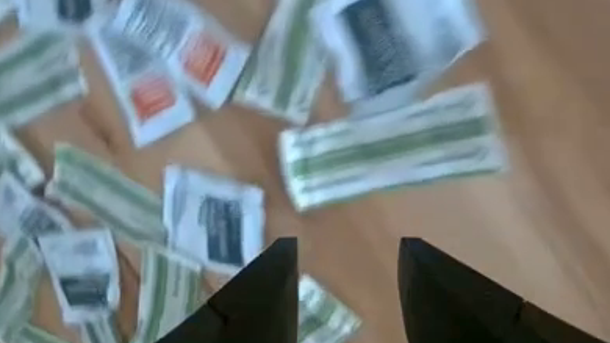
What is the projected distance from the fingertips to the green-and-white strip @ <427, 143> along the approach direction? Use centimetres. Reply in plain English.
The gripper's remaining advance to be level with the green-and-white strip @ <427, 143> is 9.3 centimeters.

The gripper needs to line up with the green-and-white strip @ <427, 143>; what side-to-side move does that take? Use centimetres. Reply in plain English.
The side-to-side move that centers the gripper on the green-and-white strip @ <427, 143> is 3.6 centimeters right.

